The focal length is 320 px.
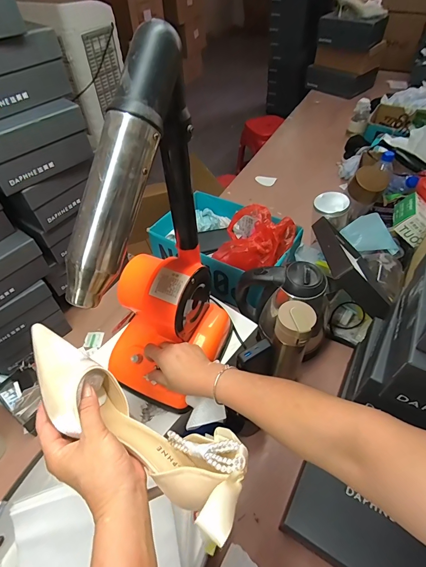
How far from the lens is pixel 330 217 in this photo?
81.2 centimetres

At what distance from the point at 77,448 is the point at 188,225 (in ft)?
1.033

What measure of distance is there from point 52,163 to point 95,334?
1.365ft

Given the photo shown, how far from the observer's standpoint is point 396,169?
967mm

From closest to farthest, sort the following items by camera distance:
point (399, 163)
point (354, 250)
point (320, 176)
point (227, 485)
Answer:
point (227, 485)
point (354, 250)
point (399, 163)
point (320, 176)

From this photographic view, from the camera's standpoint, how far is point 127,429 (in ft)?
1.168

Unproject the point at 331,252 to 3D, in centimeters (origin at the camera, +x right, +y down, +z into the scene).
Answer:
(23.6, -6.1, 63.2)

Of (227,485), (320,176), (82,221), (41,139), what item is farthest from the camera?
(320,176)

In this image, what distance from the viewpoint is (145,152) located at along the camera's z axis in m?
0.309

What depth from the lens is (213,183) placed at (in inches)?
60.07

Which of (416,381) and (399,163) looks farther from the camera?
(399,163)

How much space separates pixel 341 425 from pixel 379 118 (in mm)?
1320

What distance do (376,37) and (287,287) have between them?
1625 mm

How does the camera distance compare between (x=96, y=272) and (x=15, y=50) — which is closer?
(x=96, y=272)

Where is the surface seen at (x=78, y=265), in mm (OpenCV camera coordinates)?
(-130, -17, 307)

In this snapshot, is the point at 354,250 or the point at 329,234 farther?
the point at 354,250

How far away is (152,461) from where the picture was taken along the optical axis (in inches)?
12.77

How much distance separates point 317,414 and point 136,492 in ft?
0.643

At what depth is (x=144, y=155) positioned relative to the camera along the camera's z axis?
1.017ft

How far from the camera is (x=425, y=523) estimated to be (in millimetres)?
253

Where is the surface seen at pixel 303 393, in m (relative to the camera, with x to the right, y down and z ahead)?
(0.104, 0.128, 0.366)

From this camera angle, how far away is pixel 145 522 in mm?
282

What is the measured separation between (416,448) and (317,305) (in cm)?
36.0
